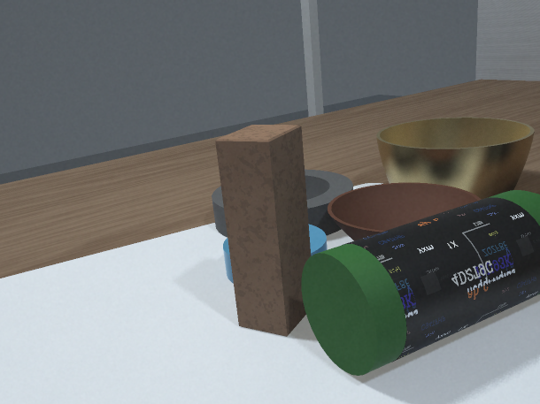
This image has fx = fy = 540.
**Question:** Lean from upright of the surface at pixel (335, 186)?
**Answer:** 90 degrees

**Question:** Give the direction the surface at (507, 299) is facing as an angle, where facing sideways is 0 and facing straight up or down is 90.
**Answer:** 18 degrees

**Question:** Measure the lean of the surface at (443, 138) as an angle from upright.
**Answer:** 13 degrees

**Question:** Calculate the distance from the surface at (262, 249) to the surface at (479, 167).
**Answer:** 215mm

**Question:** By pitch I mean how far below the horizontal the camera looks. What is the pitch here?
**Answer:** 18 degrees

